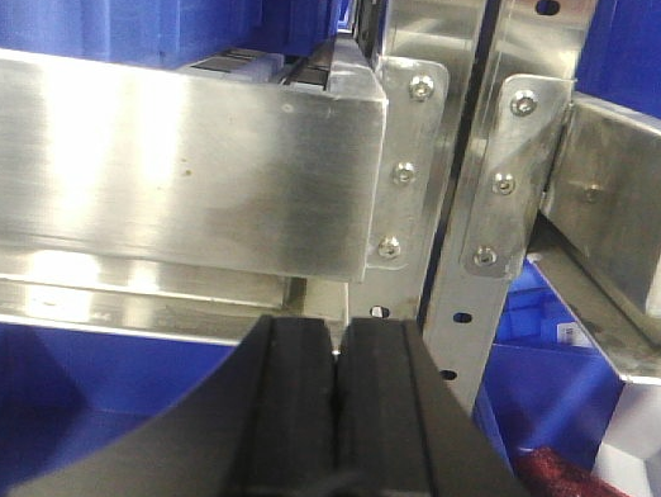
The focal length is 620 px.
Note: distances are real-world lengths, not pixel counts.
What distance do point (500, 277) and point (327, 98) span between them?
21.9 cm

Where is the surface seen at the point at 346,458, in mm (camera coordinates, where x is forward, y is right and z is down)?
(78, 2, 26)

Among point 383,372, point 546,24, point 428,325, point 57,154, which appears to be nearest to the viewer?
point 383,372

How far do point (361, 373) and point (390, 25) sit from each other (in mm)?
265

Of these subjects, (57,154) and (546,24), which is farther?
(546,24)

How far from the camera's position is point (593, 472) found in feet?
3.185

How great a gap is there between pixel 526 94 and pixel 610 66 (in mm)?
136

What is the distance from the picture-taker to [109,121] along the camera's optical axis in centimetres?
21.0

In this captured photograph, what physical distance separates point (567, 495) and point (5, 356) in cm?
79.4

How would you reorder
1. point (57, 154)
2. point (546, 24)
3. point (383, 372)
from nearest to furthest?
point (383, 372), point (57, 154), point (546, 24)

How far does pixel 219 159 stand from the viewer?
0.711ft

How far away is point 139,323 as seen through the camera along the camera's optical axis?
243mm

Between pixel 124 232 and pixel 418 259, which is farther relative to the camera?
pixel 418 259

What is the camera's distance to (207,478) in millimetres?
64

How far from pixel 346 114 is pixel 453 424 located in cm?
13.9

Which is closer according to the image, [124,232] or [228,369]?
[228,369]

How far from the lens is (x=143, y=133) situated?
8.35 inches

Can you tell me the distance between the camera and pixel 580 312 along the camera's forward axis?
322mm

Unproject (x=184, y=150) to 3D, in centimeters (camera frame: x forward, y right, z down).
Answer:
(21.5, -5.1, -3.4)

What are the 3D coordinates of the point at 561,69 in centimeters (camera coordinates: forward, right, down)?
(34.1, 12.6, -9.8)

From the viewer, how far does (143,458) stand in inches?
2.73

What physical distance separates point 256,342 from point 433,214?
28.1cm

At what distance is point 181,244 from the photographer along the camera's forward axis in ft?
0.763
